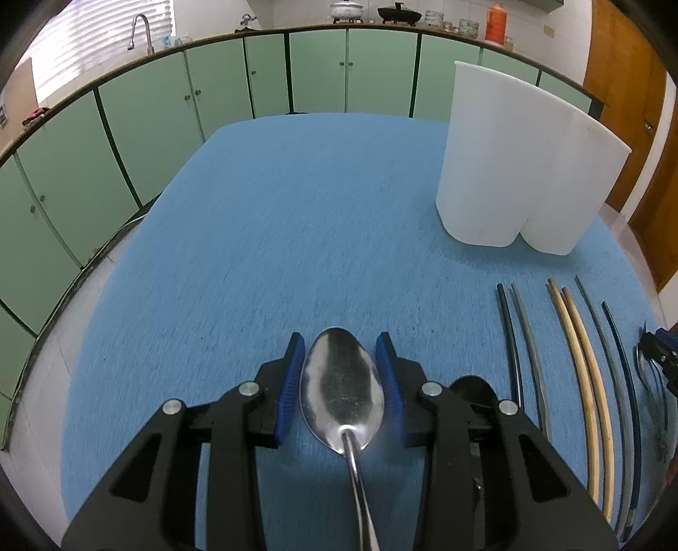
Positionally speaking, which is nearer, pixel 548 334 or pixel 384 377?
pixel 384 377

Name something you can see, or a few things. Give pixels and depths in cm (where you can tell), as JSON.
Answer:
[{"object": "black spoon", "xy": [474, 391]}, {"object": "large steel spoon", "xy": [341, 391], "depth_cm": 9.7}, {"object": "blue cloth", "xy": [276, 233], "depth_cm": 18.0}]

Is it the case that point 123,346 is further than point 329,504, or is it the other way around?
point 123,346

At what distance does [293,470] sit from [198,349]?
82 mm

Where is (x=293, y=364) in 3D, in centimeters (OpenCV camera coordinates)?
(-1.8, 3.3, 9.7)

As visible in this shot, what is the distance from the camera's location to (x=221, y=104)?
3.544ft

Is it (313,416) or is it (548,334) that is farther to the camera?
(548,334)

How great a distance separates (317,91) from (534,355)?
1954 mm

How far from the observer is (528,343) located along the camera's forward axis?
0.125 meters

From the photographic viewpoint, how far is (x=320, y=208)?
19.6 centimetres

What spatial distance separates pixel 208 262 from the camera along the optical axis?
0.539 ft

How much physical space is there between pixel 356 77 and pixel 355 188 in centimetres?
163.9

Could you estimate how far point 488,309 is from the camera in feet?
0.464

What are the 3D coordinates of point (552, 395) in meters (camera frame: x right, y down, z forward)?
(0.124, 0.067, 0.104)

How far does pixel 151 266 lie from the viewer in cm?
16.3

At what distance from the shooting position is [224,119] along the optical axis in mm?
1160

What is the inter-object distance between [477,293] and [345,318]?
8.5cm

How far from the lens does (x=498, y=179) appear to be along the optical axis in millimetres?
131
